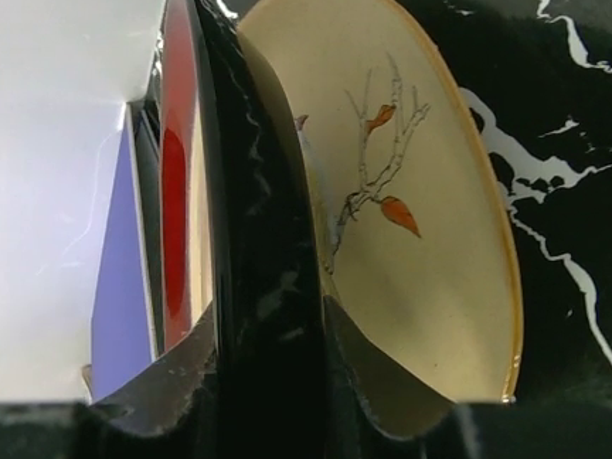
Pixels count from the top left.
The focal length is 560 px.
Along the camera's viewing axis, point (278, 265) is 10 centimeters out.
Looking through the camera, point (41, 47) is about 34 centimeters away.
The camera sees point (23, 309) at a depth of 54 centimeters.
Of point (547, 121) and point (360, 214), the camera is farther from point (360, 214).
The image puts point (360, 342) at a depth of 11 centimeters.
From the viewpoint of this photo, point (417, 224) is 19 centimeters away.
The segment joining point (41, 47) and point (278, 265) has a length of 32 centimeters.
